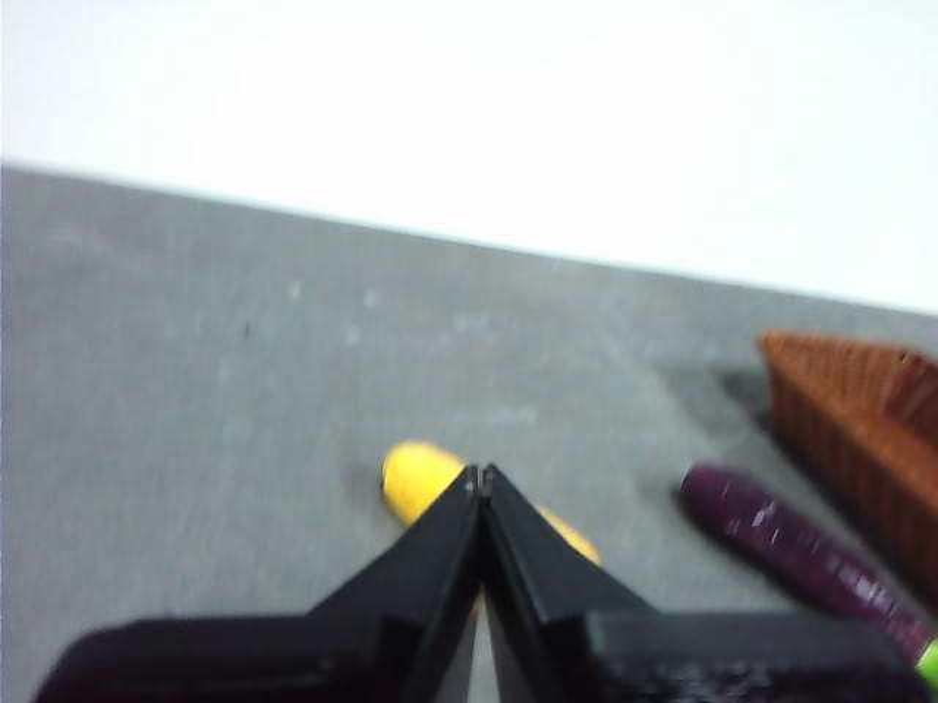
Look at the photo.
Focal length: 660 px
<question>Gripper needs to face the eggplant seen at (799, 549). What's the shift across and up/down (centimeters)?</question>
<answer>Adjust 17.5cm to the right and 15.8cm down.</answer>
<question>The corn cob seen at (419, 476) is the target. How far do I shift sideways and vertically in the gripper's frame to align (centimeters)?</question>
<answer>Go 3.1cm to the left and 11.0cm down.</answer>
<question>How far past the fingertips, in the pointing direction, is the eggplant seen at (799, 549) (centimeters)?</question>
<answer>Still 19.0cm.</answer>
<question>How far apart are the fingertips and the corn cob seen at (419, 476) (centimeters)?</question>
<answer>21.8cm.</answer>
